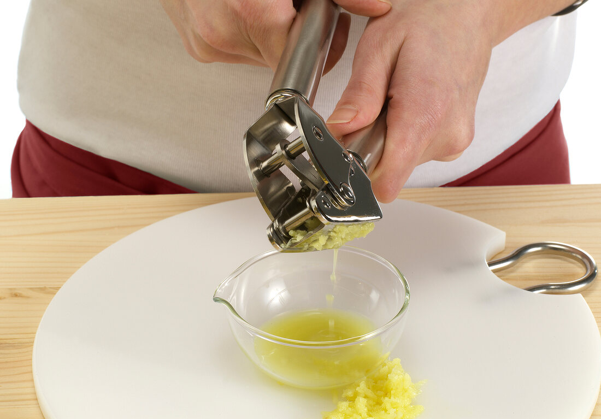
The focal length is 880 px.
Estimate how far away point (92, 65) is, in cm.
62.7
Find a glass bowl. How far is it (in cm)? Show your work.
Pixel: (316, 313)
Edge pixels: (212, 299), (404, 315)
Apparent size = √((404 - 212)² + (315 - 299)²) = 193 px
Actual size ≈ 10.4 cm
Depth = focal length × actual size / apparent size = 880 × 10.4 / 193 = 47.4 cm
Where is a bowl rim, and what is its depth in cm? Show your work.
Pixel: (308, 342)
Edge pixels: (214, 301), (407, 305)
Apparent size = √((407 - 214)² + (305 - 301)²) = 193 px
Actual size ≈ 9.2 cm
Depth = focal length × actual size / apparent size = 880 × 9.2 / 193 = 41.9 cm
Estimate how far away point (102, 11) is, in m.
0.60
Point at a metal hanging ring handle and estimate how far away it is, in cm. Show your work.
Pixel: (557, 251)
Edge pixels: (489, 262), (596, 274)
Apparent size = √((596 - 489)² + (274 - 262)²) = 108 px
Actual size ≈ 6.3 cm
Depth = focal length × actual size / apparent size = 880 × 6.3 / 108 = 51.3 cm
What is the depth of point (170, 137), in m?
0.63
